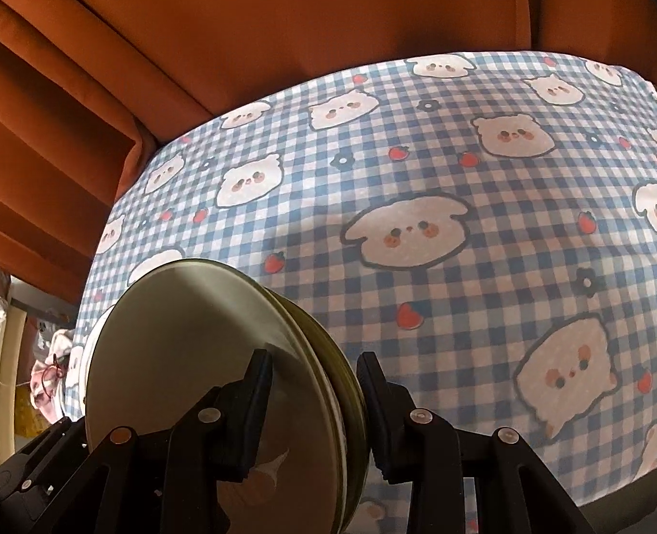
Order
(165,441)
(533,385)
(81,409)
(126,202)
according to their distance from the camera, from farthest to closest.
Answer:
(126,202), (81,409), (533,385), (165,441)

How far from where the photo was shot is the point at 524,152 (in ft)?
0.850

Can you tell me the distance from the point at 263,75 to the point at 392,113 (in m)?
0.245

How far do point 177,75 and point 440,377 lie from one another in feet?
1.845

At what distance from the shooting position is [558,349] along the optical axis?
6.97 inches

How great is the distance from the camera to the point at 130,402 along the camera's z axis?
10.9 cm

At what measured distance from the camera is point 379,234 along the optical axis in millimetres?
272

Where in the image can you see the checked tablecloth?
[458, 157]

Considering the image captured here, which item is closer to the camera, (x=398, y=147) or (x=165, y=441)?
(x=165, y=441)

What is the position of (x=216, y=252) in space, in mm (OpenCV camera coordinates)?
(-130, -18, 329)

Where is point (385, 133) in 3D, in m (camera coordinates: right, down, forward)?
(0.070, -0.162, 0.328)

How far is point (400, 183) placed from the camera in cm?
28.9

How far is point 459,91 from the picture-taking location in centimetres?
32.8

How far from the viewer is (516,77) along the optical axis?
31.4cm

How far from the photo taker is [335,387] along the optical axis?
0.088 meters

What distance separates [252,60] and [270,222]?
0.303 meters

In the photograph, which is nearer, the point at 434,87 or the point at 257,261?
the point at 257,261

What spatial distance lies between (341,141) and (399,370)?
0.270 metres
